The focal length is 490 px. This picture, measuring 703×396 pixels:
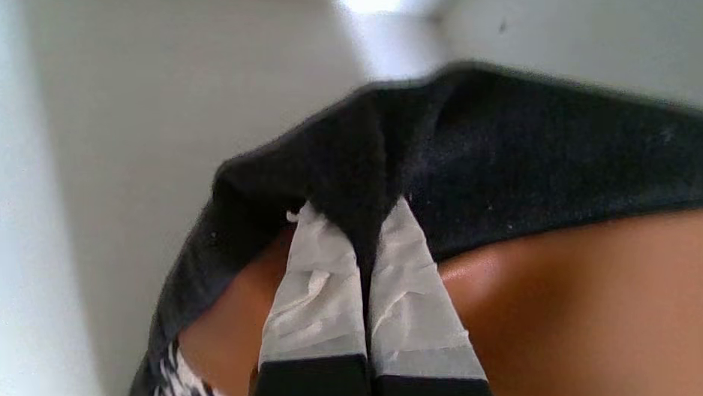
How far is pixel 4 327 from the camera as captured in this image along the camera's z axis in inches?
10.93

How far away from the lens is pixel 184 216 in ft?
1.18

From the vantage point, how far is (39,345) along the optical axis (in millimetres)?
284

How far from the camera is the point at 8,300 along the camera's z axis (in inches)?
11.14

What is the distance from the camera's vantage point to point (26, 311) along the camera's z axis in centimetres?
28.6

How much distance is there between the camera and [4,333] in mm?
276

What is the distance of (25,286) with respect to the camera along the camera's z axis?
0.953ft

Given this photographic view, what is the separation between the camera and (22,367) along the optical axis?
0.902 feet

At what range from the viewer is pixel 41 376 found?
27.8 cm
